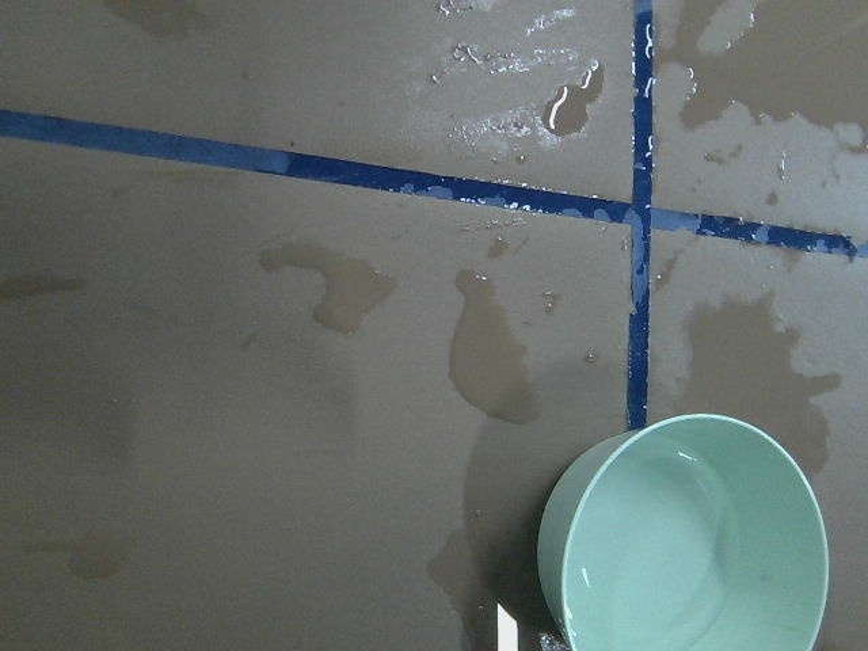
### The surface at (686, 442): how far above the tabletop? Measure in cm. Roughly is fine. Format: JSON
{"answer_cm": 2}

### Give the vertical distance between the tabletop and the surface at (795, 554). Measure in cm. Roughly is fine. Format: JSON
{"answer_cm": 3}

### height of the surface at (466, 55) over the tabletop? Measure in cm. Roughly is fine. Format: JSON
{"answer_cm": 0}

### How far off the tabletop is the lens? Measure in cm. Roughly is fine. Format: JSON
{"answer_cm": 25}

